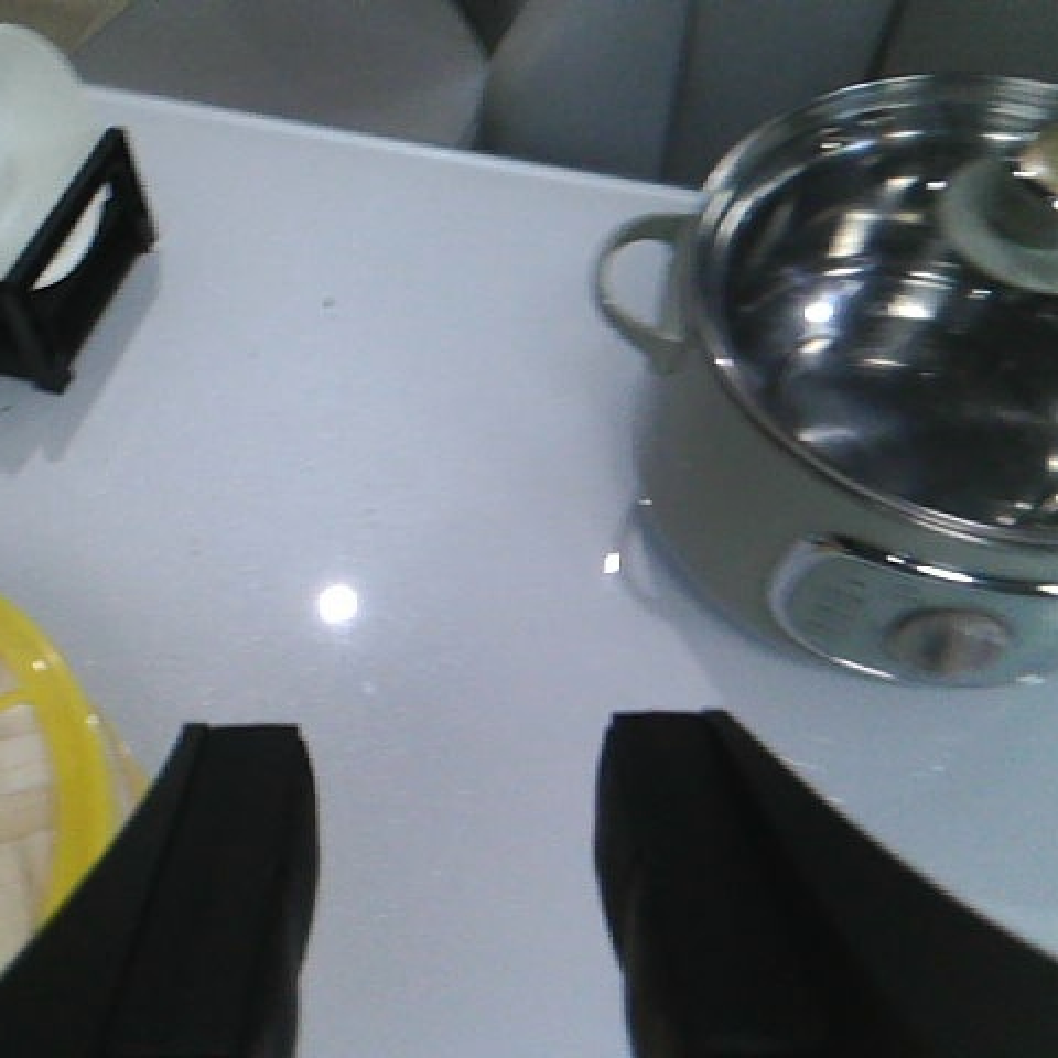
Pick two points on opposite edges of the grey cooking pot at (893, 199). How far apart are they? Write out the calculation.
Physical size ≈ 25.0 cm
Opposite edges: (871, 84), (871, 673)
Apparent size = 673 - 84 = 589 px
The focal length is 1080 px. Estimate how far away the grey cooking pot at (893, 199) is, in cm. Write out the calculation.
Distance from the camera = focal length · physical size / apparent size = 1080 · 25.0 / 589 = 45.8 cm
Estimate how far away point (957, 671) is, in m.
0.413
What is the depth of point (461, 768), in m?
0.470
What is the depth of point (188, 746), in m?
0.108
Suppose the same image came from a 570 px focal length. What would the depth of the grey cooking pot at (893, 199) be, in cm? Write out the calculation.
Distance from the camera = focal length · physical size / apparent size = 570 · 25.0 / 589 = 24.2 cm
